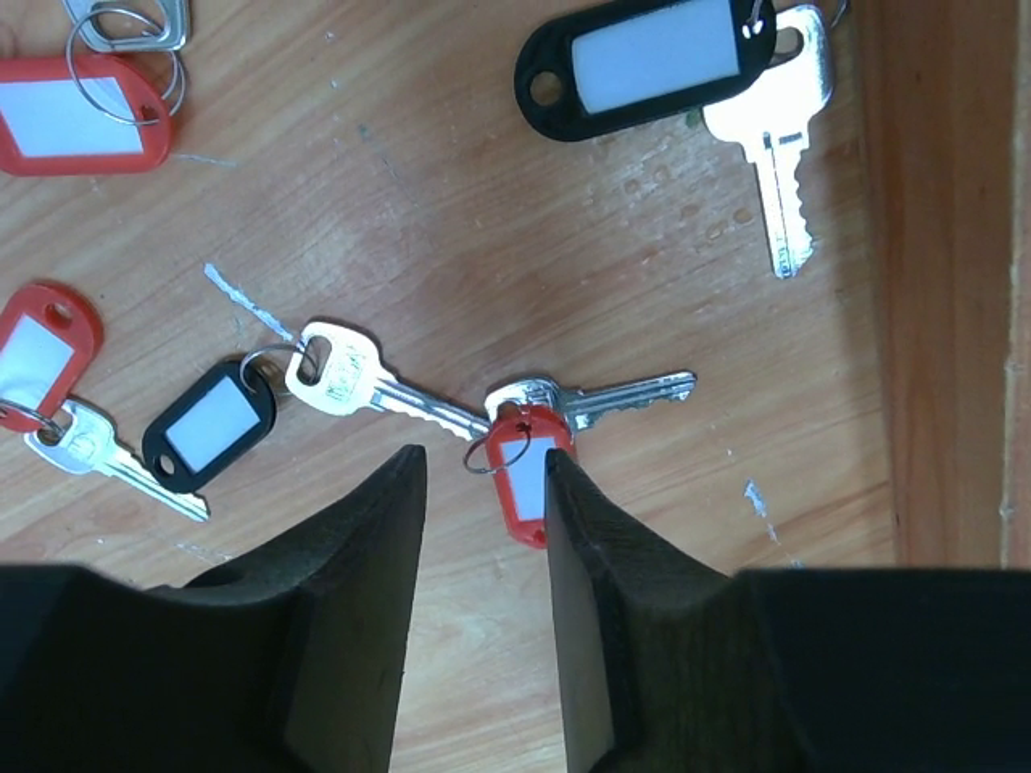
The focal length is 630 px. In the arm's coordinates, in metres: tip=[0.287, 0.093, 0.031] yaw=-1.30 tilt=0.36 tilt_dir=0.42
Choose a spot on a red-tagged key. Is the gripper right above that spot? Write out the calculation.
Red-tagged key: at (527, 430)
Where the gripper would land: (488, 431)
Error right in the picture ≈ 0.010 m
Error up in the picture ≈ 0.000 m
Picture right, in the arm's axes = (cos(yaw), sin(yaw)) = (cos(-1.30), sin(-1.30)) = (0.267, -0.964)
Picture up, in the arm's axes = (-sin(yaw), cos(yaw)) = (0.964, 0.267)
Move = error right × picture right + error up × picture up = 0.010 × (0.267, -0.964) + 0.000 × (0.964, 0.267) = (0.003, -0.010) m
Goal = tip + move = (0.287, 0.093) + (0.003, -0.010) = (0.290, 0.083) m
Distance to move = √(0.003² + (-0.010)²) = 0.010 m
Lined up (within 0.02 m)? 0.010 < 0.02, so yes
